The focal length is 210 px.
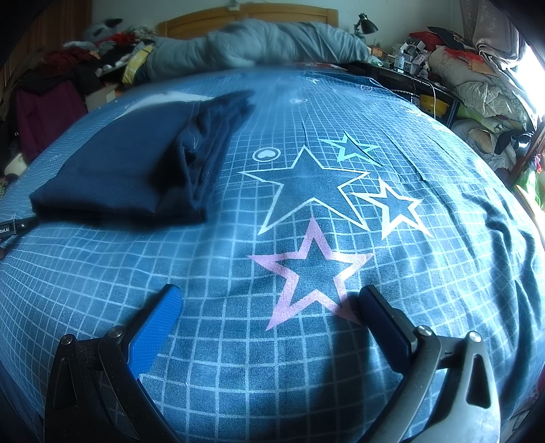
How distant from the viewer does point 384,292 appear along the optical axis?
0.113 metres

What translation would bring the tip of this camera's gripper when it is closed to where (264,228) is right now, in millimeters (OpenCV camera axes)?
(-6, -38, 18)

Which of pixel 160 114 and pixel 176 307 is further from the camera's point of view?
pixel 160 114

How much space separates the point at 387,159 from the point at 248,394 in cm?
25.6

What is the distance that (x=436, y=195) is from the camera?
0.172m

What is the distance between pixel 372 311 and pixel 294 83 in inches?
26.83

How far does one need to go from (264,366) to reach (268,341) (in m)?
0.014

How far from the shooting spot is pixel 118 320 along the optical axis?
0.311ft

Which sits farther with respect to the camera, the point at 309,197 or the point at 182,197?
the point at 309,197

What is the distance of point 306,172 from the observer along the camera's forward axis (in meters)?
0.188

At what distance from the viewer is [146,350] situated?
0.067 m

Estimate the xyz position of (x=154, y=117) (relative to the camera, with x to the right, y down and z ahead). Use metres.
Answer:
(-0.160, -0.156, 0.226)

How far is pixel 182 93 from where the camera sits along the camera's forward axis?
1.178 feet

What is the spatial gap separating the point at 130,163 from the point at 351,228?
0.675 feet

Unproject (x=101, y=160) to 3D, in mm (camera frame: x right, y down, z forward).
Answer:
(-186, -77, 166)

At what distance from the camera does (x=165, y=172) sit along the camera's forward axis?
0.158 meters

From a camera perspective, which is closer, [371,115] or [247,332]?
[247,332]

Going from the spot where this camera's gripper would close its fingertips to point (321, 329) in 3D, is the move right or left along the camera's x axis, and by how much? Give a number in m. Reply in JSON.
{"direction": "right", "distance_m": 0.025}

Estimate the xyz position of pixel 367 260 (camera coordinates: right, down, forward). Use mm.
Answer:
(63, 19, 128)

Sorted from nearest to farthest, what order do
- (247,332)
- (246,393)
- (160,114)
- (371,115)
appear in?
1. (246,393)
2. (247,332)
3. (160,114)
4. (371,115)

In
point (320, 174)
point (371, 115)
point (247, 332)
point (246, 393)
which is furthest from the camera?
point (371, 115)

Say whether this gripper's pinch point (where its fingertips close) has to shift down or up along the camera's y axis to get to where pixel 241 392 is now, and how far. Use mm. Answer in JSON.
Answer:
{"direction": "down", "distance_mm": 40}

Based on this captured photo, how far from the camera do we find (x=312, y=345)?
9.5cm

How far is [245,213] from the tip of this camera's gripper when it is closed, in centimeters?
6.1

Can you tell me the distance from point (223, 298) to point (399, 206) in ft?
0.525

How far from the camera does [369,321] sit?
9.3 cm

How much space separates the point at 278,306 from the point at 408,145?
0.291 m
